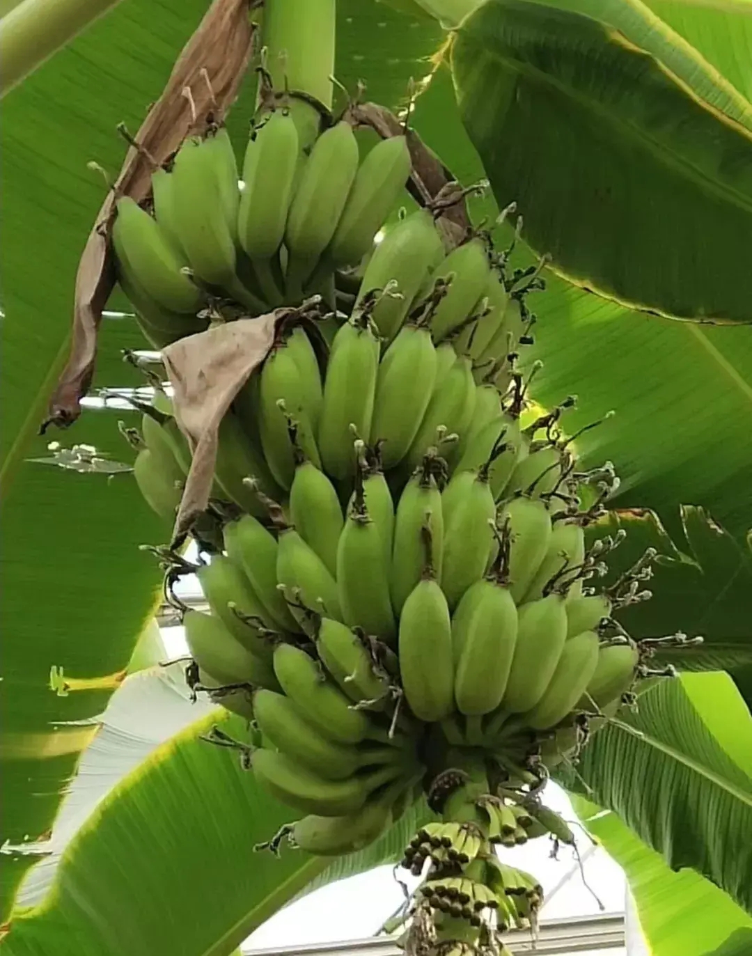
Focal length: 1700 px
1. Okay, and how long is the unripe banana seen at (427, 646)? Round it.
about 5 in
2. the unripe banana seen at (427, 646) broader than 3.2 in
no
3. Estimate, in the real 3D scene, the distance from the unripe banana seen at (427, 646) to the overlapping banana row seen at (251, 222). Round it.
about 14 in
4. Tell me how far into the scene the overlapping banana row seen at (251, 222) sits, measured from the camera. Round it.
about 50 in
